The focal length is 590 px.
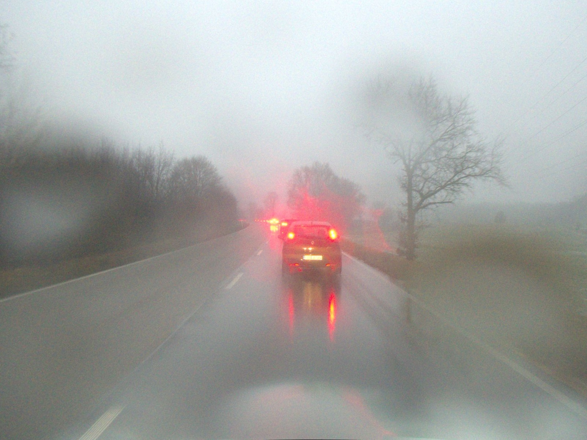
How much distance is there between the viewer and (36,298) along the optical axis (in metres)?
11.7

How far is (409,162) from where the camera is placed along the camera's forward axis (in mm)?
31021

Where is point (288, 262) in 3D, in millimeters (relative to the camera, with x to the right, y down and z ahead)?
(-130, 1065, 15463)

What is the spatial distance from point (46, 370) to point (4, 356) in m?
0.96

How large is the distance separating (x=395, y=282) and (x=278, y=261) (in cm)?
308

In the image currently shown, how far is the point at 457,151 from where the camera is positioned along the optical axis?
30158 mm

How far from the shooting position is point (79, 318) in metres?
9.04

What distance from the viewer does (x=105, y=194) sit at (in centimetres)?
3615

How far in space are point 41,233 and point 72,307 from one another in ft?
56.5

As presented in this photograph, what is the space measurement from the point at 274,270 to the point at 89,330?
765 centimetres

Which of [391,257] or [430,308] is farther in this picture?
[391,257]

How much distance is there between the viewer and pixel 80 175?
3688 centimetres

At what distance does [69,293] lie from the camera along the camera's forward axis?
12.2 meters

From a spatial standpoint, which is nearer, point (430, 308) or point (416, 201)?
point (430, 308)

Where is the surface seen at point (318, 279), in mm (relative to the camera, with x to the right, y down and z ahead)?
(673, 1470, 15466)

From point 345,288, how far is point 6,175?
3603 centimetres

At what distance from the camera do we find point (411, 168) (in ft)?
103

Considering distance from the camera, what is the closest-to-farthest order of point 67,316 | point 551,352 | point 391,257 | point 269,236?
1. point 551,352
2. point 67,316
3. point 391,257
4. point 269,236

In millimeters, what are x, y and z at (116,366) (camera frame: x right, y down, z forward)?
(-1918, 1510, 6495)

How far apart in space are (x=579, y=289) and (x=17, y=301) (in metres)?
35.2

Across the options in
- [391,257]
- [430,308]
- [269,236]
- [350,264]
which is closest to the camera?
[430,308]

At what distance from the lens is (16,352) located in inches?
271

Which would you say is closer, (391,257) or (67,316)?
(67,316)
